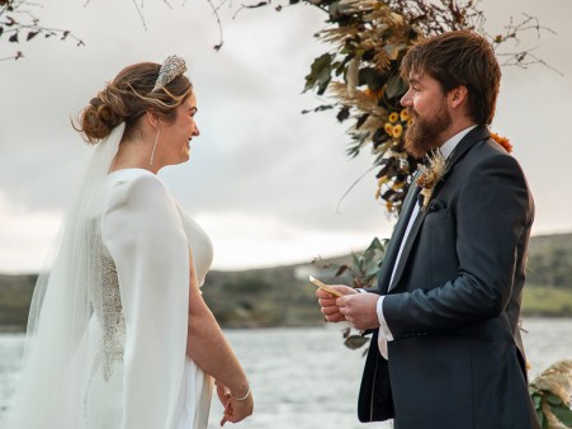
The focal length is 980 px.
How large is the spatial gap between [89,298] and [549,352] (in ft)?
128

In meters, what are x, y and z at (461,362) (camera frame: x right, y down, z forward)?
(0.54, 0.46, 3.03)

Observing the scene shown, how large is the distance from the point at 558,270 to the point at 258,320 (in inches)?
901

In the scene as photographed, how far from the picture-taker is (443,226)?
3.09 m

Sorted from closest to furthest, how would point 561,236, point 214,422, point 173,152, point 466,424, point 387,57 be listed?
1. point 466,424
2. point 173,152
3. point 387,57
4. point 214,422
5. point 561,236

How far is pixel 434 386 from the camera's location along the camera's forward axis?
305cm

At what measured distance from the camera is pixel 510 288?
295cm

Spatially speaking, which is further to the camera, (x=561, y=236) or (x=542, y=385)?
(x=561, y=236)

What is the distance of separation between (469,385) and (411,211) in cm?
69

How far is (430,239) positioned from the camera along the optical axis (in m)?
3.12

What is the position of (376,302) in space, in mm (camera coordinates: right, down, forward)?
(286, 280, 3095)

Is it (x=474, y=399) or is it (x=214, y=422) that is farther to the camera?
(x=214, y=422)

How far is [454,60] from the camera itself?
3185mm

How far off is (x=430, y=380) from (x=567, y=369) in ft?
7.67

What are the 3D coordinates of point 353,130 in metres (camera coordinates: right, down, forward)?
(0.37, -0.46, 5.35)

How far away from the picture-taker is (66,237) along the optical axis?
3.67 metres

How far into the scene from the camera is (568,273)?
70071 mm

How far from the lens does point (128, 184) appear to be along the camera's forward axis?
3409 millimetres

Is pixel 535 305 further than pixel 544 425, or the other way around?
pixel 535 305

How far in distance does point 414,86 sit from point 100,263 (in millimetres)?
1274

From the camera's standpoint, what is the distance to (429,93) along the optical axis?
323 centimetres

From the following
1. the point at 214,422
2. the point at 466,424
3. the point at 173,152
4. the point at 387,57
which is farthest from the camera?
the point at 214,422

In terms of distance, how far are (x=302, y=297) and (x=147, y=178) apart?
75.9 metres
